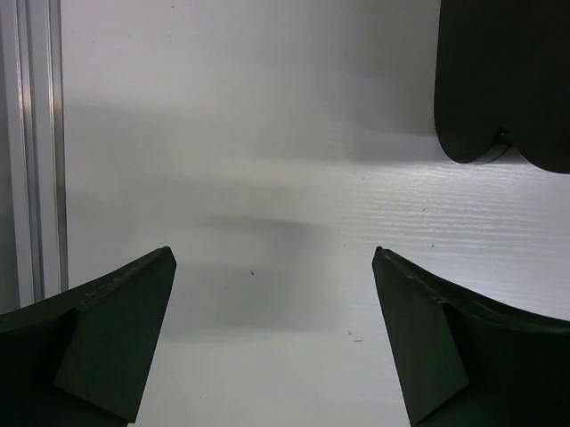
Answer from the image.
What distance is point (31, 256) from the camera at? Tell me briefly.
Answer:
Close to 8.0 inches.
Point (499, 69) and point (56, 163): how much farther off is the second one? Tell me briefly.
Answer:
2.6 inches farther.
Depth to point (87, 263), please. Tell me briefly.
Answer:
Maybe 8.0 inches.
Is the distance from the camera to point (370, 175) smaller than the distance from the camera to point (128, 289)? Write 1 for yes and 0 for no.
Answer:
0
